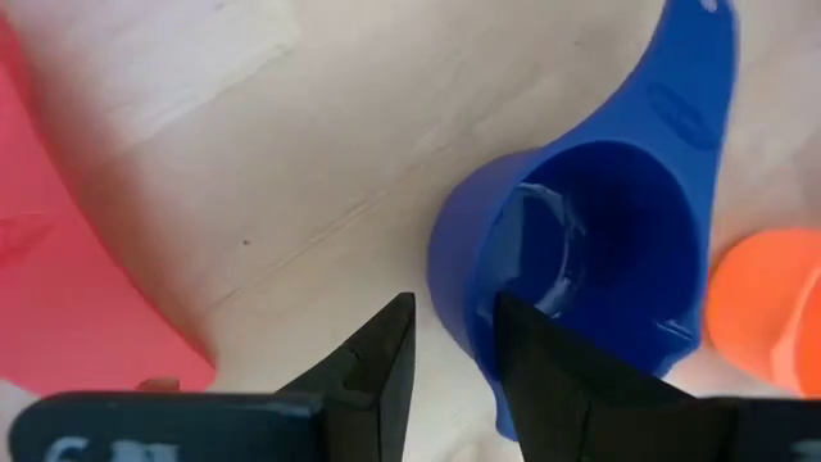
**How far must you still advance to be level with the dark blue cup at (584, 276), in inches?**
~1.5 inches.

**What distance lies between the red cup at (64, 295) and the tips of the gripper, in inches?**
~3.4 inches.

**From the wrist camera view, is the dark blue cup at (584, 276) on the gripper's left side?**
No.

